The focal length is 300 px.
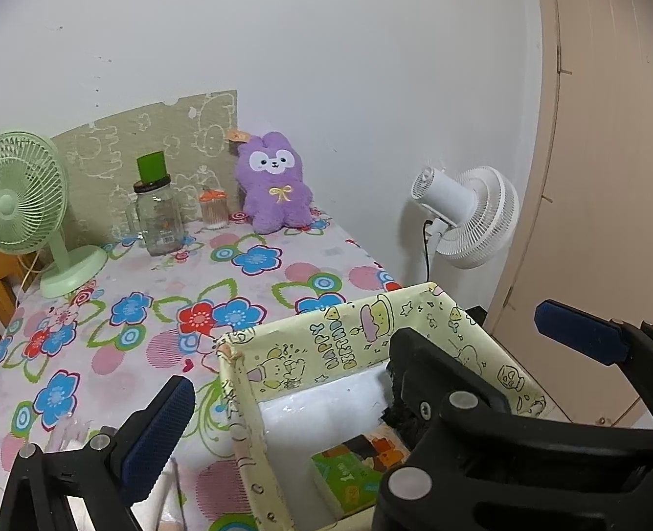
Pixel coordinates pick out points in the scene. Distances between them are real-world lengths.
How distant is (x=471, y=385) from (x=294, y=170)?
1.864 ft

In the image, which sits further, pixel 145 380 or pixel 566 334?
pixel 145 380

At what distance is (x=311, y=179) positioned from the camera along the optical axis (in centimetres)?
70.8

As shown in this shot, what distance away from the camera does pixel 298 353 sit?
231 millimetres

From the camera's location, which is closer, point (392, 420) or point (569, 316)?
point (569, 316)

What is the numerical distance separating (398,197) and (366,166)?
0.494 feet

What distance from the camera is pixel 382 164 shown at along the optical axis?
760mm

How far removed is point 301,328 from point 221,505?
0.163 metres

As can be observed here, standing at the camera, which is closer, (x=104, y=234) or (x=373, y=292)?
(x=373, y=292)

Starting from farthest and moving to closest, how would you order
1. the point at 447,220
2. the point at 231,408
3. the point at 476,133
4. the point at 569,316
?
the point at 476,133 > the point at 447,220 > the point at 231,408 > the point at 569,316

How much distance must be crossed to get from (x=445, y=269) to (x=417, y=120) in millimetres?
585

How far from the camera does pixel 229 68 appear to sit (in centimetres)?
50.5

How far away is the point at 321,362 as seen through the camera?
0.804 feet

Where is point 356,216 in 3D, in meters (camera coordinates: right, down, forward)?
(0.082, -0.135, 0.810)

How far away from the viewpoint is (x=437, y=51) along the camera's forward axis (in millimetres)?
634

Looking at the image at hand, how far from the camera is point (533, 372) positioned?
1.070 meters

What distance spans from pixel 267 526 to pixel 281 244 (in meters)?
0.461

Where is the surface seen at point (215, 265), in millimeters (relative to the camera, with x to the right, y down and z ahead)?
(-181, -2, 470)

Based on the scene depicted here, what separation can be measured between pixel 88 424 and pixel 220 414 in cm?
15.9

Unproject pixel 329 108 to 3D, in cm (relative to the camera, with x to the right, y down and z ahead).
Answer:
(1.0, -36.6, 63.5)

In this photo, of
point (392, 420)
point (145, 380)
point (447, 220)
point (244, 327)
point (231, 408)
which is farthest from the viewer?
point (447, 220)

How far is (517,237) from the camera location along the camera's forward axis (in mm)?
1069

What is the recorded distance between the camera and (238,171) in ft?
1.857
